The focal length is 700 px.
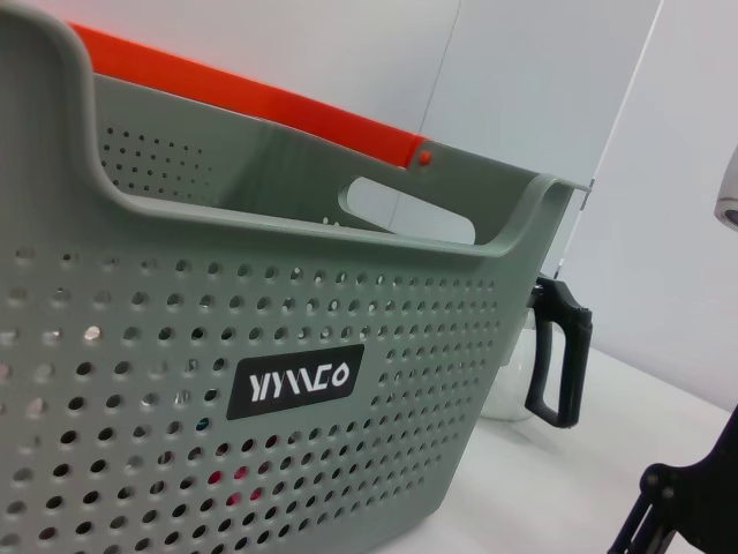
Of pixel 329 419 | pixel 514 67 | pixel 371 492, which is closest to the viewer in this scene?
pixel 329 419

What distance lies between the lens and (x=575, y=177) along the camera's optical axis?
0.892 metres

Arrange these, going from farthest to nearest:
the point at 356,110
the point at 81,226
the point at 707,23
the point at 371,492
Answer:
the point at 707,23 → the point at 356,110 → the point at 371,492 → the point at 81,226

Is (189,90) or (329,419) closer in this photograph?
(329,419)

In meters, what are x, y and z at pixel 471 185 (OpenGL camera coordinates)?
(0.063, 0.057, -0.410)

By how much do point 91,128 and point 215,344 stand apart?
7.6cm

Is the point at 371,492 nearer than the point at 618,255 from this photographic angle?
Yes

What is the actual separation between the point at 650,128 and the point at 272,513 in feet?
2.579

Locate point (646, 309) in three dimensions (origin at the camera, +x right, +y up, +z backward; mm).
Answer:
(360, -35, -899)

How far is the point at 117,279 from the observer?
0.181 meters

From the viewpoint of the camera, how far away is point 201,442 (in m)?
0.221

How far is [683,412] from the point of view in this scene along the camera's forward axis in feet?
2.497

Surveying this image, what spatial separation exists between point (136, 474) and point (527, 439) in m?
0.399

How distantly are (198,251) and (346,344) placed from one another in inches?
3.06

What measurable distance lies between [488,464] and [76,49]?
405 millimetres

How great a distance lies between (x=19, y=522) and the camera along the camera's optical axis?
188mm

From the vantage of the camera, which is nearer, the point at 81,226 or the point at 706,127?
the point at 81,226

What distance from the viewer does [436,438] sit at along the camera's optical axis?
0.335m

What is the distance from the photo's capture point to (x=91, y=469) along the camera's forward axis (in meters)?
0.200

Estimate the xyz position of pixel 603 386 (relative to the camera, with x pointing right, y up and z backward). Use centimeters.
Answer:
(26.2, -11.3, -76.9)

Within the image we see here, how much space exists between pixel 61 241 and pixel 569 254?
0.867 meters

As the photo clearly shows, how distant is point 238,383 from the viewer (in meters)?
0.222

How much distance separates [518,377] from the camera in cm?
59.1
